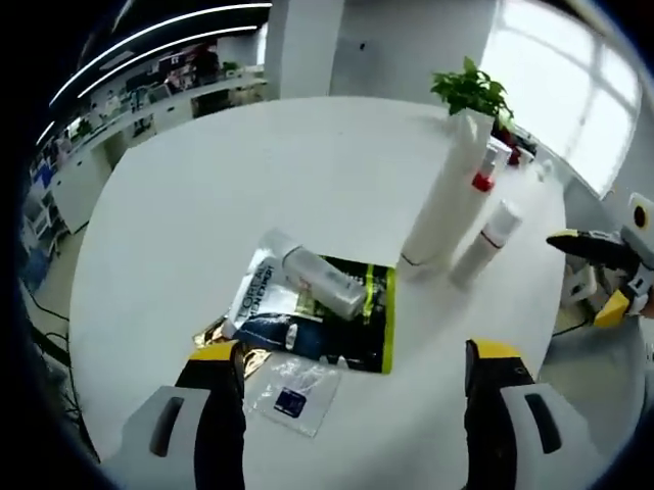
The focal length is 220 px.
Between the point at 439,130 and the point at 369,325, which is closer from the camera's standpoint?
the point at 369,325

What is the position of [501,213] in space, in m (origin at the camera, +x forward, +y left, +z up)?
(0.163, -0.143, 0.035)

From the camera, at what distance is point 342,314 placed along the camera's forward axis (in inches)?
7.47

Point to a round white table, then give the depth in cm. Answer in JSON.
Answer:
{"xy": [204, 194], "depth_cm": 29.1}

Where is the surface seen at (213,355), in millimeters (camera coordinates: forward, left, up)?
(80, 65, -50)

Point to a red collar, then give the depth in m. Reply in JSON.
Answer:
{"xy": [483, 183], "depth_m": 0.166}

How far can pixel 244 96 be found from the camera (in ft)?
7.537

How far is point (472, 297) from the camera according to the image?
0.236 m

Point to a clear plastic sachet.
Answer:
(296,383)

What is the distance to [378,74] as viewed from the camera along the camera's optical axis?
2.096 meters

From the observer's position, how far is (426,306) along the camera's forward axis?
8.71 inches

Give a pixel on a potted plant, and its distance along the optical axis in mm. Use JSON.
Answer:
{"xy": [470, 92], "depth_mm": 610}

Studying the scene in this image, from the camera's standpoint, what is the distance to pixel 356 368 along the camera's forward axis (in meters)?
0.170

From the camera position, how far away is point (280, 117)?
1.862 feet

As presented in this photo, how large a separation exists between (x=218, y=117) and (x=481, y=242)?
0.880m

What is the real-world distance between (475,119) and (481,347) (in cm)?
13.6

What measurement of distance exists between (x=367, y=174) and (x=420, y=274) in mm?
221

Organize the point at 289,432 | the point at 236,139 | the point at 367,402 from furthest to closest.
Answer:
1. the point at 236,139
2. the point at 367,402
3. the point at 289,432

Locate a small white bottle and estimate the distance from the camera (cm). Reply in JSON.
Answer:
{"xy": [485, 245], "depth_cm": 18.6}

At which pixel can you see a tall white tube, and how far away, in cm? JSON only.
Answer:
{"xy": [445, 204], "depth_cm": 15.6}

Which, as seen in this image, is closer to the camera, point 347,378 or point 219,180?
point 347,378

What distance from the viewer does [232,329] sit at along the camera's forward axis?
0.174 metres

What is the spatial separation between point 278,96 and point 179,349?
269.9cm
